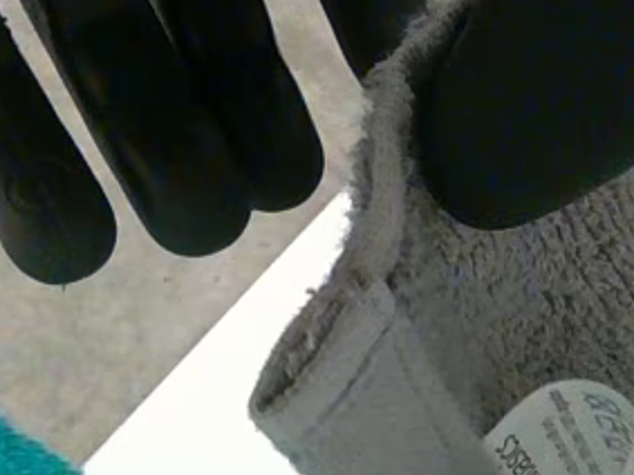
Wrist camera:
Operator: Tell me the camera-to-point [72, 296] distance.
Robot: 62.0 cm.
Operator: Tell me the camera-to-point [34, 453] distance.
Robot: 19.6 cm.
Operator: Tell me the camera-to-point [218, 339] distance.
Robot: 61.1 cm.
